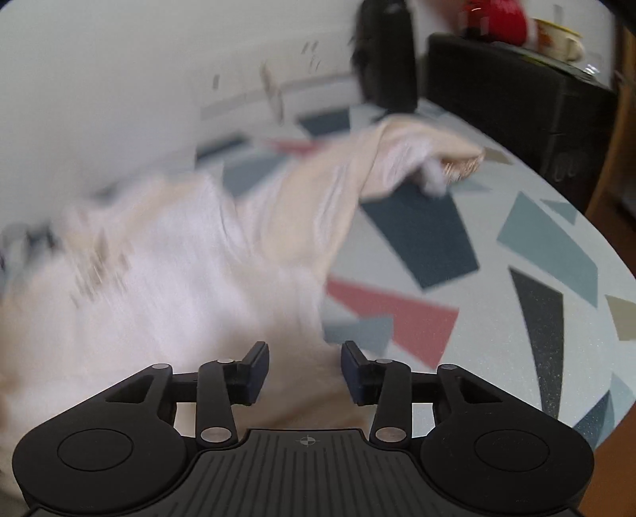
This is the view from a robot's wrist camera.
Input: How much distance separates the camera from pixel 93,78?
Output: roughly 12.5 in
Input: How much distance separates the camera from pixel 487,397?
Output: roughly 2.6 in
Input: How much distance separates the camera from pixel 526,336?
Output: roughly 7.0 in
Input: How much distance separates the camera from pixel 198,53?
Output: roughly 14.1 in
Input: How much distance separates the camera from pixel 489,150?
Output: roughly 13.3 in
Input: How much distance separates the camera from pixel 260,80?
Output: roughly 16.7 in
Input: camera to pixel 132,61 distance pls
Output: roughly 12.9 in
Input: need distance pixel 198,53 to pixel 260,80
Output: roughly 4.7 in
